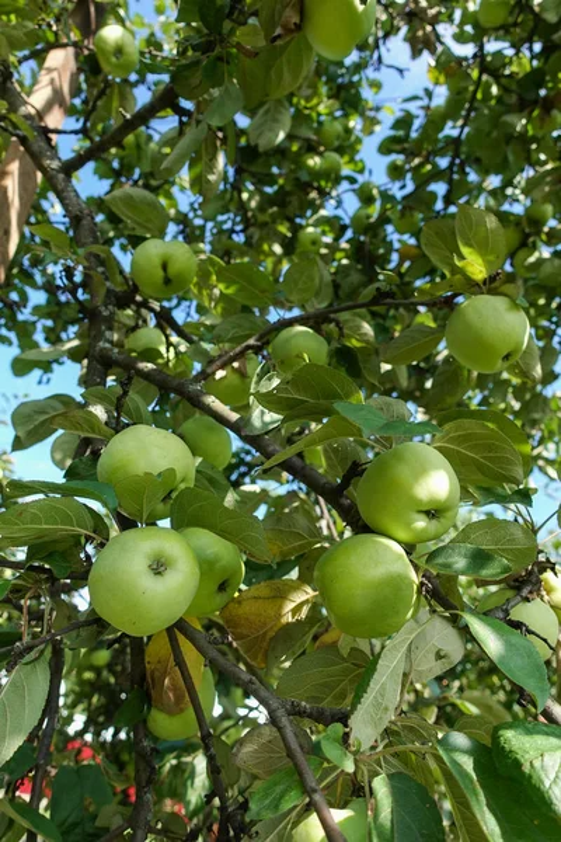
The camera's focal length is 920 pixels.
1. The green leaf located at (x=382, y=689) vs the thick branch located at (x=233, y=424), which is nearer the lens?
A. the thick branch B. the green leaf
B. the green leaf
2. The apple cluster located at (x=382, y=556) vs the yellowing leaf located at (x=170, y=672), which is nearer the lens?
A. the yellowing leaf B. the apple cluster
B. the apple cluster
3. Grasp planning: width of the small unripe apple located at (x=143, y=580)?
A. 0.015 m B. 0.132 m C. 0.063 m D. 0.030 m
C. 0.063 m
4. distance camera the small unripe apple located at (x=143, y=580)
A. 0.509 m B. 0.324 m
A. 0.509 m
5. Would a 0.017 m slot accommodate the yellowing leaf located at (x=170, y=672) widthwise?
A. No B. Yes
A. No
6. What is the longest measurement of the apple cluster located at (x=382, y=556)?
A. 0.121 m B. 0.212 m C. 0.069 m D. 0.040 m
A. 0.121 m
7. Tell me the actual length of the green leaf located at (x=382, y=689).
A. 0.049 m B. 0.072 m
B. 0.072 m
